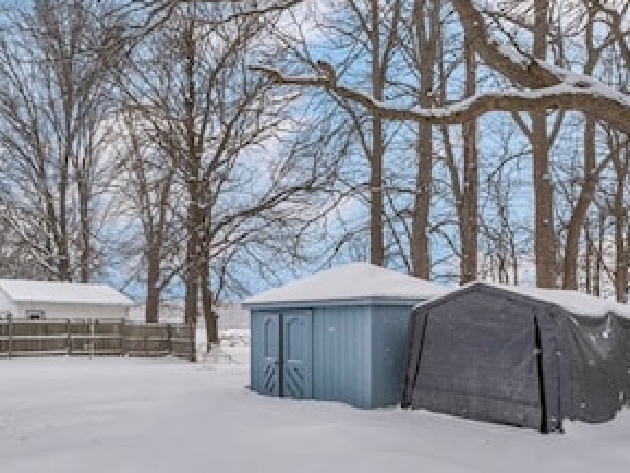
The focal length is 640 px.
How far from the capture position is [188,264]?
2139 cm

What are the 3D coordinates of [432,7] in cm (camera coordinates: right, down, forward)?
(262, -535, 1617)

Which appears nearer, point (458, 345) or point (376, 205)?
point (458, 345)

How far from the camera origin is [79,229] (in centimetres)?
2547

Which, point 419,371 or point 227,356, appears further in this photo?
point 227,356

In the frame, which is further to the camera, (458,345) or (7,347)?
(7,347)

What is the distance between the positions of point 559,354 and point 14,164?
2193 cm

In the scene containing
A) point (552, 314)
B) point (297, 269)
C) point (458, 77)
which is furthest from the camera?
point (297, 269)

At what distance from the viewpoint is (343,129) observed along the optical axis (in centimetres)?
1575

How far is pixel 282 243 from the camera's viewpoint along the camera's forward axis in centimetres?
2125

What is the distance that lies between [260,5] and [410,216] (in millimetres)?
8304

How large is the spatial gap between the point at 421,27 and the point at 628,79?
190 inches

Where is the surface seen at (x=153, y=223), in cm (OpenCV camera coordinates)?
(-631, -50, 2400)

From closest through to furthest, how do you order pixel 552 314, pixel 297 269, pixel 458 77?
pixel 552 314, pixel 458 77, pixel 297 269

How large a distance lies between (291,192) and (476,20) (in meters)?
12.3

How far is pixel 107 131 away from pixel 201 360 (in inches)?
393

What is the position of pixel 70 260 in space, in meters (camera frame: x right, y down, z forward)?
(-10.41, 1.01, 25.69)

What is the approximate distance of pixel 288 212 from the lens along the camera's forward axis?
2116cm

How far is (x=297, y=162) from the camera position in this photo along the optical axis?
64.6ft

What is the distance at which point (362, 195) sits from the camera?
54.8 feet

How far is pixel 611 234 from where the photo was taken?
80.9 ft

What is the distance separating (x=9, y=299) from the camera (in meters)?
23.0

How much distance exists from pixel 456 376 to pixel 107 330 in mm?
14373
